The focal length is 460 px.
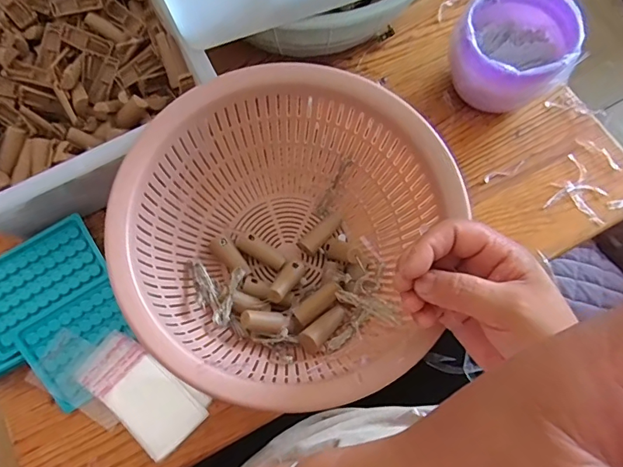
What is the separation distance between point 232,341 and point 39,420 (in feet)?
0.694

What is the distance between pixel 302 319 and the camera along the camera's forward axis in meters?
0.423

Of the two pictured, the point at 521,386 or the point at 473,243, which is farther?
the point at 473,243

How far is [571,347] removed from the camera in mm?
116

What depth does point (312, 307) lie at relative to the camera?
42.6 centimetres

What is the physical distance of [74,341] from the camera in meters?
0.425

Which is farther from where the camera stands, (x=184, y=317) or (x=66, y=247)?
(x=66, y=247)

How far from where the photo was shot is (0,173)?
1.391ft

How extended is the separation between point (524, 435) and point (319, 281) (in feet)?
1.151

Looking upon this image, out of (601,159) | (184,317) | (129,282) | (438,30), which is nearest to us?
(129,282)

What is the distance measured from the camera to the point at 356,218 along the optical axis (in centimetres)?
48.0

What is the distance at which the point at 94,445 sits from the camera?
1.371 ft

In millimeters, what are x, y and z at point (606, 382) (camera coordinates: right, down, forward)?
(68, 35, 109)

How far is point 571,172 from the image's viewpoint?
0.506 meters

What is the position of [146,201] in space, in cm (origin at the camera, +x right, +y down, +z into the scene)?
(-14.5, -2.8, 39.5)

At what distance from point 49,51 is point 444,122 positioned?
420mm

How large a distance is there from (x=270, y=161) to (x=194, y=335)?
19.6 centimetres

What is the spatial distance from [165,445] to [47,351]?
5.71 inches

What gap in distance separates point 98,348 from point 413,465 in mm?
386

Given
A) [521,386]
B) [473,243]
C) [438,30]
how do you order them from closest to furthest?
[521,386] < [473,243] < [438,30]

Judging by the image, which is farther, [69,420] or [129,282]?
[69,420]

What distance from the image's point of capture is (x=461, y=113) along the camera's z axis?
1.741ft

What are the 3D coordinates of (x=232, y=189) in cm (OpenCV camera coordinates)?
(-8.3, -4.5, 47.7)
